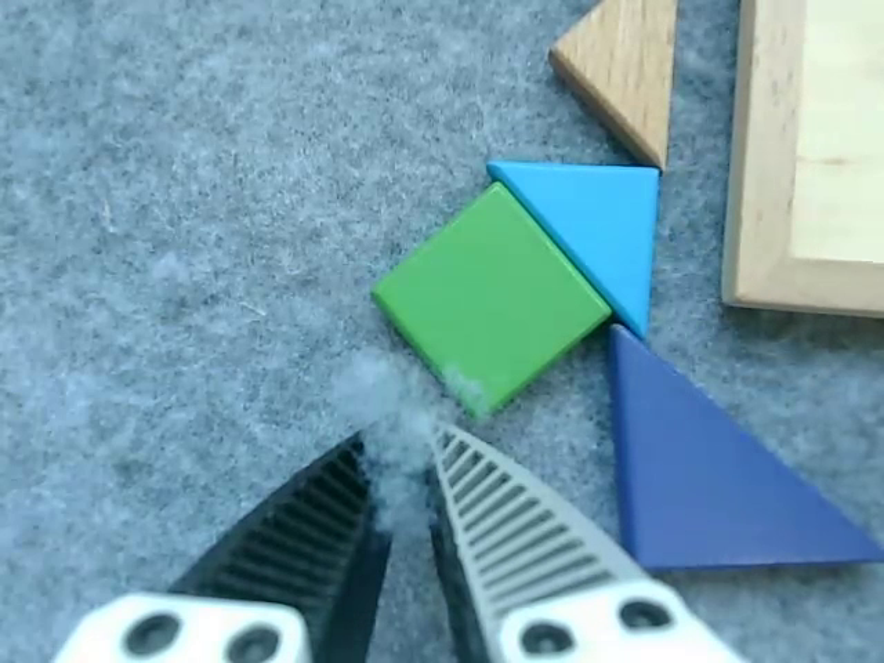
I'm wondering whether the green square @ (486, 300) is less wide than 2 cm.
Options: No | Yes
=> No
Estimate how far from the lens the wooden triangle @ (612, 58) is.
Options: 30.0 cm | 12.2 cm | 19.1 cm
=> 12.2 cm
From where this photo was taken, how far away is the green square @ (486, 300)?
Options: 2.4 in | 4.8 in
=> 4.8 in
